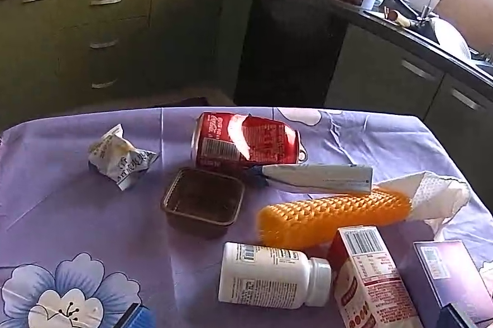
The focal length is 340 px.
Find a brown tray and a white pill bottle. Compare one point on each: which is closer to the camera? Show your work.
Brown tray: at (202, 201), depth ≈ 31.6 cm
White pill bottle: at (268, 273), depth ≈ 24.4 cm
Compare the depths: 24.4 < 31.6
Answer: white pill bottle
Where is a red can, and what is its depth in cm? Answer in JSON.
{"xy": [246, 141], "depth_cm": 34.6}
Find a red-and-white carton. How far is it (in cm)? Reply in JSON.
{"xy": [376, 293], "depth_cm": 24.2}
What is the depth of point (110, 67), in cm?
142.2
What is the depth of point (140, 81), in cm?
158.6
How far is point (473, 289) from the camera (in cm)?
23.2
